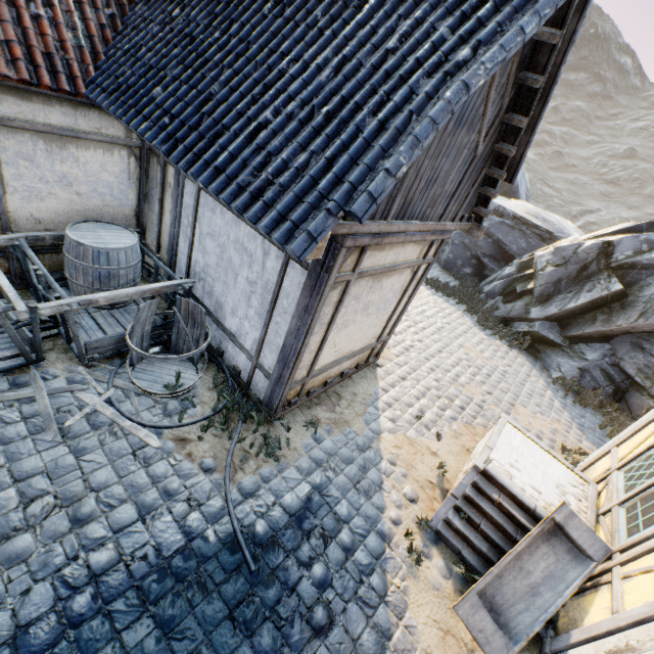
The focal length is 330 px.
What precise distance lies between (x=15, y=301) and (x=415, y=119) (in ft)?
14.8

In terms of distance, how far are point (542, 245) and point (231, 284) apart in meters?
13.8

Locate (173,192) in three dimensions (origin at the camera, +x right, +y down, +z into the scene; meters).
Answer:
(-2.41, -2.11, 5.13)

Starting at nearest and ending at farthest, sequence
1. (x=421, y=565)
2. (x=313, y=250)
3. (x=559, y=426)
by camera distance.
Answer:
(x=313, y=250), (x=421, y=565), (x=559, y=426)

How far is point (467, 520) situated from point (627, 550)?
5.50ft

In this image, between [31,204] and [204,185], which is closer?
[204,185]

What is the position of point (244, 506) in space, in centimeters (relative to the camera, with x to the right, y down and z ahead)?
(-96, 209, 381)

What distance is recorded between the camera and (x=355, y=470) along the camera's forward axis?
4707 millimetres

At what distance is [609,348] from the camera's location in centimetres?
933

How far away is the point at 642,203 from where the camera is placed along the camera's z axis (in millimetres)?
43562

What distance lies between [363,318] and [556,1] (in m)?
3.72

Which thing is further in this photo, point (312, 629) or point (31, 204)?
point (31, 204)

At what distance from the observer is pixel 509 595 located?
3805 mm

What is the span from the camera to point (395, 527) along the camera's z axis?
4238 millimetres

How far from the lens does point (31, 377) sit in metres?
4.12

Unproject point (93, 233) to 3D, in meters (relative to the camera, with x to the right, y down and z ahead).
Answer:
(-3.55, -1.42, 4.98)

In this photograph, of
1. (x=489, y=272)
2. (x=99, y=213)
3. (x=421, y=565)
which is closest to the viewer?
(x=421, y=565)

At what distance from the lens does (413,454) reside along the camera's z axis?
5328 millimetres

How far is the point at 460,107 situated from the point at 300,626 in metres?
5.47

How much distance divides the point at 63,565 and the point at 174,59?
218 inches

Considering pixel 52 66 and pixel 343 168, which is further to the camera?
pixel 52 66

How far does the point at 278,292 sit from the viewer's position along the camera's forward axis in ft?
13.5

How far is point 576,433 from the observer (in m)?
7.51
